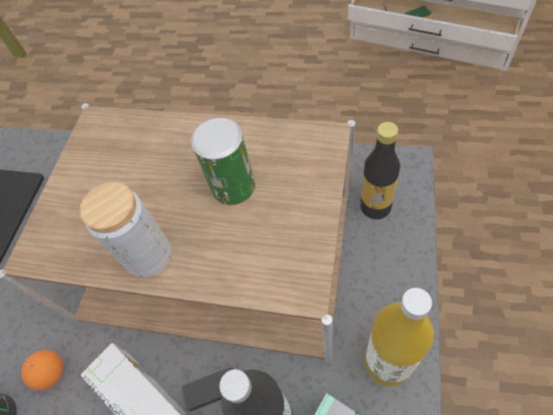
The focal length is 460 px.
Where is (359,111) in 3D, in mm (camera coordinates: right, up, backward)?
(391, 457, -2182)

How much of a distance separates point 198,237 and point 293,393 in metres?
0.307

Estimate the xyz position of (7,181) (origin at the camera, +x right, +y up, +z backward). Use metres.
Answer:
(-0.595, 0.056, -1.018)

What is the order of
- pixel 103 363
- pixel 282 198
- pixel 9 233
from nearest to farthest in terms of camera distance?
1. pixel 282 198
2. pixel 103 363
3. pixel 9 233

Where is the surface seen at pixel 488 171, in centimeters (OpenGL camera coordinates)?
(89.4, 15.1, -194.0)

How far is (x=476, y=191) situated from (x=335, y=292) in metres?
1.321

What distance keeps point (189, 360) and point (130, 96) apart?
1.912 metres

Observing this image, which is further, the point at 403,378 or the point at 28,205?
the point at 28,205

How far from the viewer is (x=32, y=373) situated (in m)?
0.748

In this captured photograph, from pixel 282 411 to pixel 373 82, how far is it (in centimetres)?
195.2

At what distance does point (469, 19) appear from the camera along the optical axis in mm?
2111

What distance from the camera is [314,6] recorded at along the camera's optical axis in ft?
8.547

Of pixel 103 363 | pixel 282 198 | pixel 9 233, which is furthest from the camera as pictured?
pixel 9 233

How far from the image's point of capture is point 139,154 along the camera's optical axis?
2.429 ft

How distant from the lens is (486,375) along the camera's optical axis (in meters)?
1.542

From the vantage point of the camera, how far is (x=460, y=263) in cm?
174.9

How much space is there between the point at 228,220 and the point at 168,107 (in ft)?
5.937

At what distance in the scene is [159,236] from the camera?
59.2cm

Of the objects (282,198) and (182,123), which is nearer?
(282,198)

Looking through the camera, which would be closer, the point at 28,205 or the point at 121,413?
the point at 121,413

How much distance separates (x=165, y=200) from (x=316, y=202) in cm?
22.6

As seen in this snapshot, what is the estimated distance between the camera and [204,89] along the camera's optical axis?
2364mm

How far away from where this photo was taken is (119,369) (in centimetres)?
72.3
